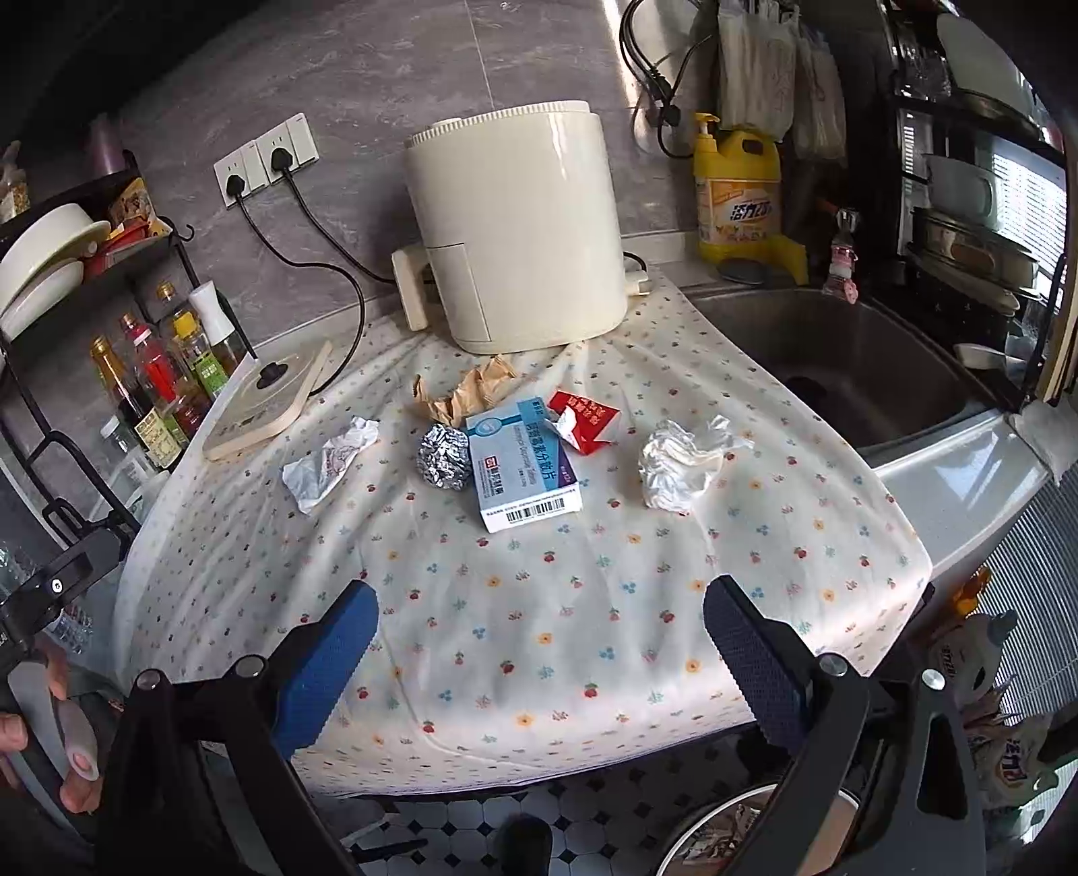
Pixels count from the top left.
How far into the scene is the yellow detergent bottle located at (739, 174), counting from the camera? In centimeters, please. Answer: It's roughly 43.6 cm from the lens.
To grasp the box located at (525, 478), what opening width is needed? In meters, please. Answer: Somewhere near 0.063 m.
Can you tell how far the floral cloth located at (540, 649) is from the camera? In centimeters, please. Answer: Its depth is about 20.5 cm.
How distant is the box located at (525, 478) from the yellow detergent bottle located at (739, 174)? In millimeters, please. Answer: approx 543 mm
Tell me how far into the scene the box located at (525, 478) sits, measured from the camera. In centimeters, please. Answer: It's about 26.7 cm away.
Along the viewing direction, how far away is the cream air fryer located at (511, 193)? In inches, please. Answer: The depth is 12.2 in.
